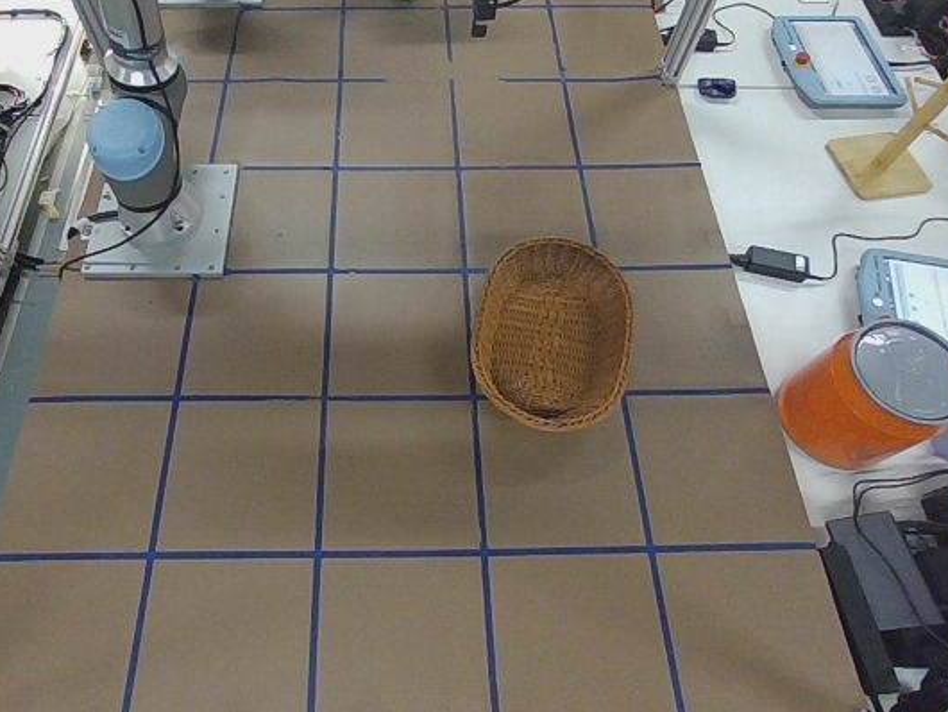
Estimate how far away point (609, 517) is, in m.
0.970
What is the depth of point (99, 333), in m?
1.122
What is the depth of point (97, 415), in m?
1.054
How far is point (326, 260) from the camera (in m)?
1.193
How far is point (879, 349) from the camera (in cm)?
95.8
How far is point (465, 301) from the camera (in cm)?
114.7
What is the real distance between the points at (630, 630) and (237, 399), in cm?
66.4
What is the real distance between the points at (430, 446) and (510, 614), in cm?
25.9
